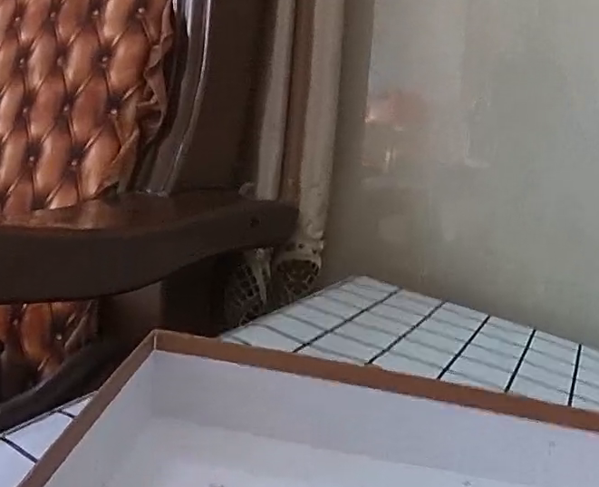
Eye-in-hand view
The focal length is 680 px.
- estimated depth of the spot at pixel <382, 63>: 707 mm
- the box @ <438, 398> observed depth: 314 mm
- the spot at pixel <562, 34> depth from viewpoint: 623 mm
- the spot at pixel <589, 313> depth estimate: 636 mm
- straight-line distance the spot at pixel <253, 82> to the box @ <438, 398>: 446 mm
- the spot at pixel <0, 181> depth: 628 mm
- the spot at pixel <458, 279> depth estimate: 695 mm
